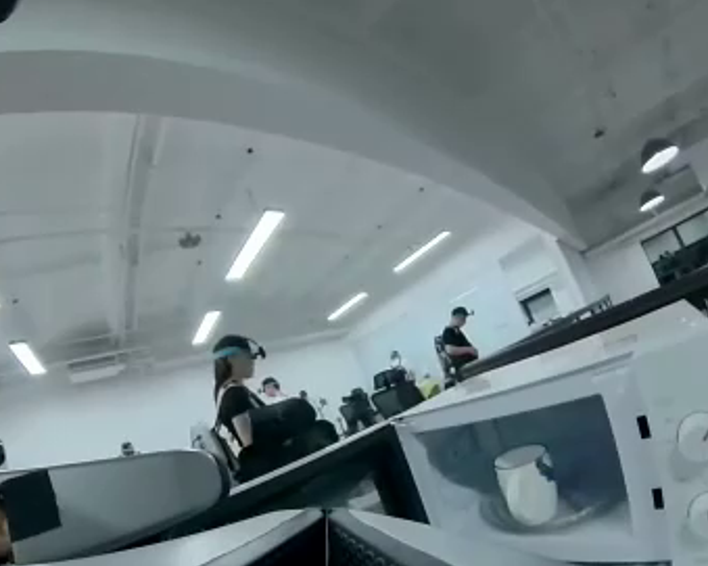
- Where in the image do you see the cup, and how far from the camera (in m)?
- (527, 483), 0.3 m
